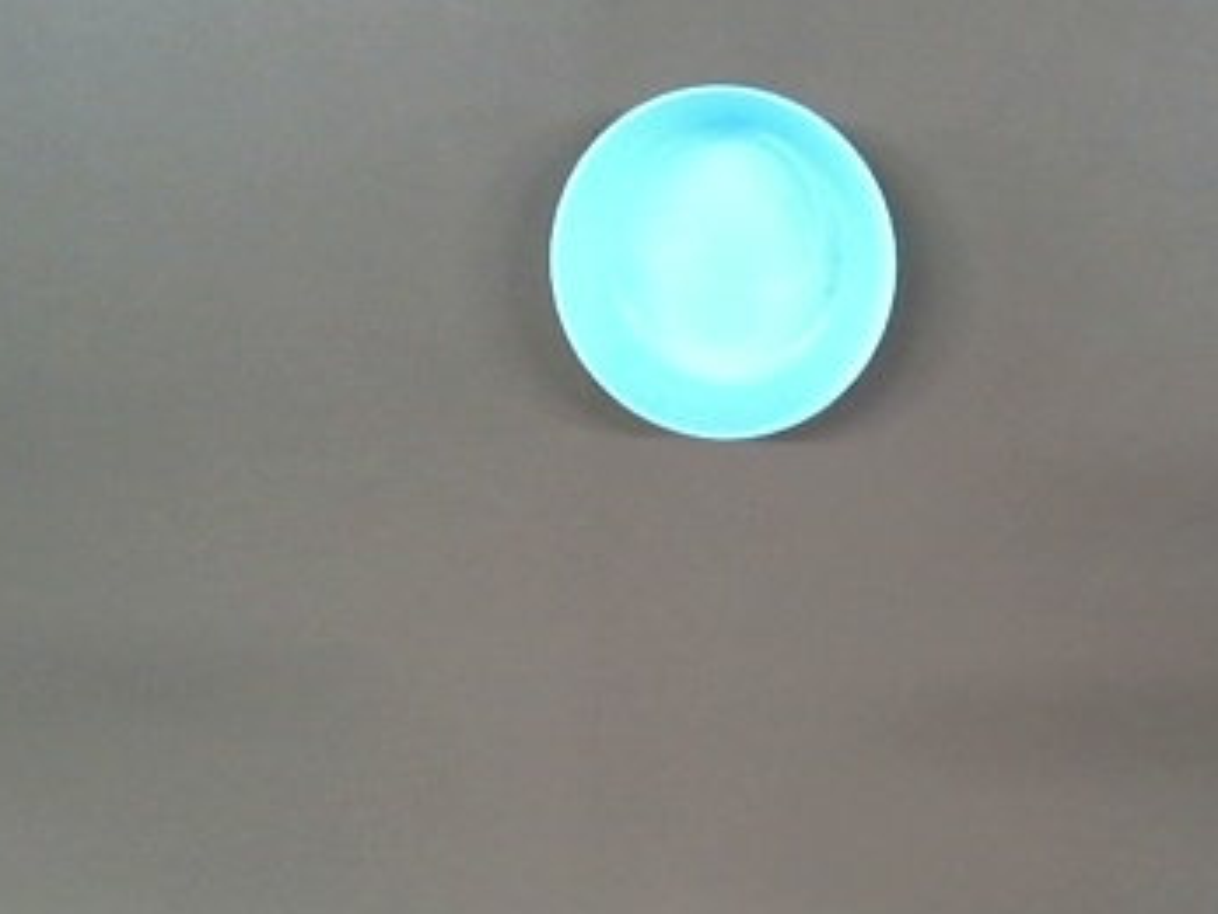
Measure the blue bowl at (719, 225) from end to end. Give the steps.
Real size ≈ 12.2 cm
Endpoints: (722, 85), (722, 435)
Size in pixels = 435 - 85 = 350 px
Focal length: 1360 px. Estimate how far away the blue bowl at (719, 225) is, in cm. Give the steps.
Depth = focal length * real size / size in pixels = 1360 * 12.2 / 350 = 47.4 cm
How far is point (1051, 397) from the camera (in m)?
0.527
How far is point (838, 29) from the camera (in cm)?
48.2
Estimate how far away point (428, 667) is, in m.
0.560
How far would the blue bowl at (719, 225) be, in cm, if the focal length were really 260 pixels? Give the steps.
Depth = focal length * real size / size in pixels = 260 * 12.2 / 350 = 9.1 cm
